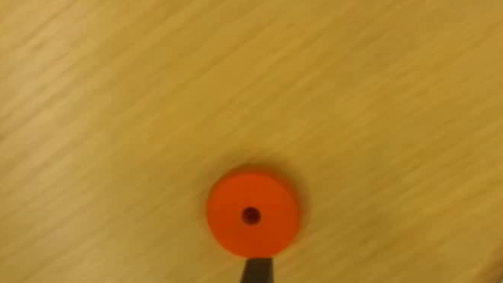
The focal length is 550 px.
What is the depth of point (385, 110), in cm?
21.2
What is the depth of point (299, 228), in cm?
22.8
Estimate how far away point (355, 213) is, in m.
0.226
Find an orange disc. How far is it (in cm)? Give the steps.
Position in the image: (251, 206)
Edge pixels: (206, 213), (299, 213)
Apparent span = 299 - 206 = 93 px
Physical span ≈ 3.6 cm
Depth = focal length · physical span / apparent span = 550 · 3.6 / 93 = 21.3 cm
